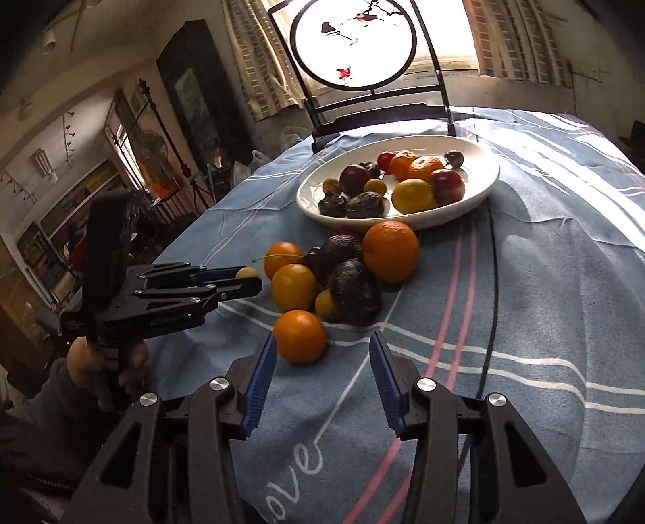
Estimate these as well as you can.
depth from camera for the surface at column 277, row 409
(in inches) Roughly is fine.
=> Approximately 5 in.
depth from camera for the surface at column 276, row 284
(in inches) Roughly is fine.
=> Approximately 8 in.
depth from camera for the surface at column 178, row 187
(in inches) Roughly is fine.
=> Approximately 87 in.
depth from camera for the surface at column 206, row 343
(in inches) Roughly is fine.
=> Approximately 8 in.
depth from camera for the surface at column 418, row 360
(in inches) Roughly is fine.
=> Approximately 5 in.
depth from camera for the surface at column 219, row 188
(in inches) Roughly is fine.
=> Approximately 69 in.
